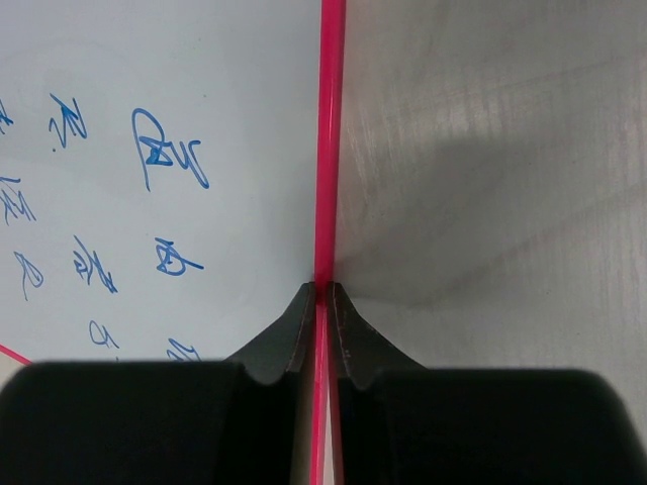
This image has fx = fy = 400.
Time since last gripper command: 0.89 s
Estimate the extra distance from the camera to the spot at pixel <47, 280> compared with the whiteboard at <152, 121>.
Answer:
9.5 centimetres.
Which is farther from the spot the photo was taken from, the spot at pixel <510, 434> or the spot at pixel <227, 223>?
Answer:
The spot at pixel <227, 223>.
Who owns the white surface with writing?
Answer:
I can't tell from the photo who owns it.
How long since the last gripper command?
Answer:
0.89 s
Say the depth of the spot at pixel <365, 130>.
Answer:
12.8 centimetres.
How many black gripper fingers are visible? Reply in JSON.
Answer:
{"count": 2}
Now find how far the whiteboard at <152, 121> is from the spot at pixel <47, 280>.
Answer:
16.8 centimetres.
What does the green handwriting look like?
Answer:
The handwriting is blue, not green.
